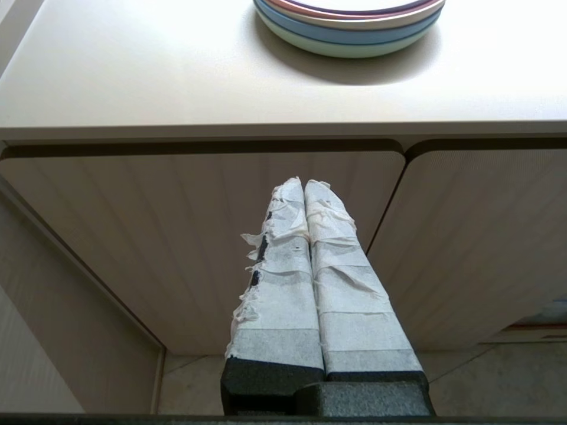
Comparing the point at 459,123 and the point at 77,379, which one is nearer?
the point at 459,123

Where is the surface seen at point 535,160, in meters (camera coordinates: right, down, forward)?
(0.258, -0.053, 0.402)

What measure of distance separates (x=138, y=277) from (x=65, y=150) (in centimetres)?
29.7

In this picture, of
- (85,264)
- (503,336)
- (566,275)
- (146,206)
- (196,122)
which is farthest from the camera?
(503,336)

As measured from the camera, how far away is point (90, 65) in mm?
383

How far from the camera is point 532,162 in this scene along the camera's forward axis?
0.403 m

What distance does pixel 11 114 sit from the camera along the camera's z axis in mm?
348

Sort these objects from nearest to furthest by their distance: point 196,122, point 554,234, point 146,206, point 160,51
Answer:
point 196,122 < point 160,51 < point 146,206 < point 554,234

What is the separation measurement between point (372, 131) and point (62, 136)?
28.8 cm

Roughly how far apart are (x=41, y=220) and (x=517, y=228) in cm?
62.7

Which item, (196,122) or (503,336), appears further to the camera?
(503,336)

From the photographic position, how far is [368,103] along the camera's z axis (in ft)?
1.193

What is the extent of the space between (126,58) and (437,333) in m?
0.901

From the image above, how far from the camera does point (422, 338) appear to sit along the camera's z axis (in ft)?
3.214

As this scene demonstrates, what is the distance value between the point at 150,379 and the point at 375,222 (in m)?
0.826

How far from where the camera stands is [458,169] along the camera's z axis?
0.409 metres

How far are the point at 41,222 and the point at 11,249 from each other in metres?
0.049

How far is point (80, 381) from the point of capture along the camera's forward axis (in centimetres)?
65.2

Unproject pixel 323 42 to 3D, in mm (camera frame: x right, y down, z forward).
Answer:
(37, -159, 364)

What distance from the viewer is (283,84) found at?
37.5 cm

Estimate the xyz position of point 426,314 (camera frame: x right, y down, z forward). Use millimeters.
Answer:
(301, 215, 819)

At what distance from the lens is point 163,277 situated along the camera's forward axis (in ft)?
2.035

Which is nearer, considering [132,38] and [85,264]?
[132,38]
